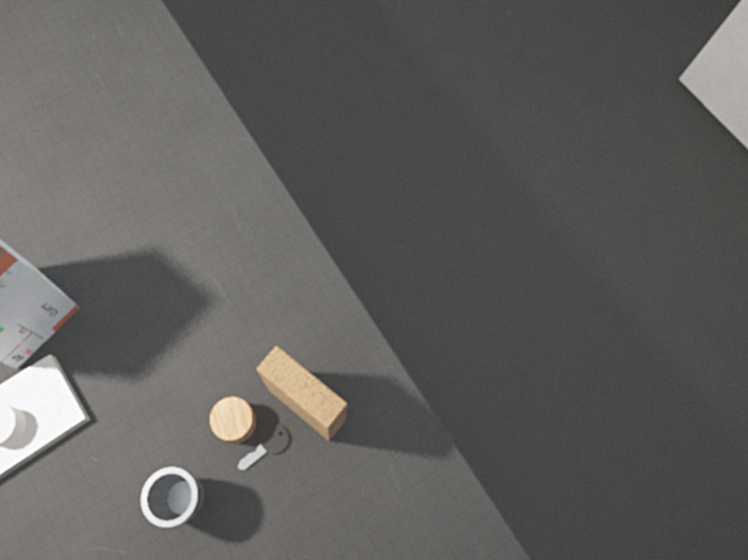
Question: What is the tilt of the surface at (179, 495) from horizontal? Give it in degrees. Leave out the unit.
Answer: 0

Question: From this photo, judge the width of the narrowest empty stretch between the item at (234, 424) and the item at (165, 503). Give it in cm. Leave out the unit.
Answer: 3.8

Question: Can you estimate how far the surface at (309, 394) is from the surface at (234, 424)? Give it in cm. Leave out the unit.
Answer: 10.2

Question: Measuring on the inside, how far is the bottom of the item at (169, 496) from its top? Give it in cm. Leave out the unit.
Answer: 5.1

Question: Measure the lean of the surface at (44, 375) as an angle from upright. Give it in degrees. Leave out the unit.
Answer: 90

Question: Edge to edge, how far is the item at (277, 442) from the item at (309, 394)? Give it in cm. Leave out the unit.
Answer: 1.7

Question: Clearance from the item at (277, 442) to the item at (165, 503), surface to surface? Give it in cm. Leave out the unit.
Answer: 3.5

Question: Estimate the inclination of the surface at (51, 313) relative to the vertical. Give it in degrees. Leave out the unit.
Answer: 0

